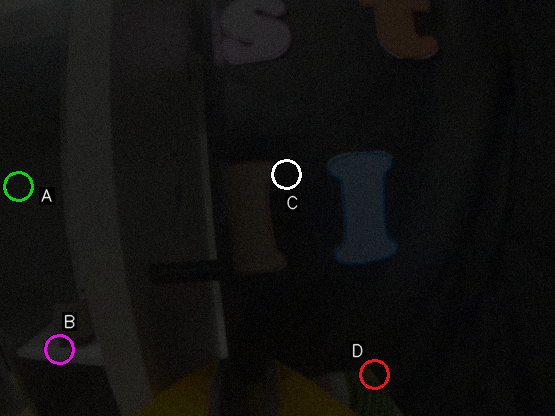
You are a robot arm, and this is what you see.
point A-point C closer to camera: Point A
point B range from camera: 0.49m
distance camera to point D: 0.99m
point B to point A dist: 0.33m
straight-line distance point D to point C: 0.71m
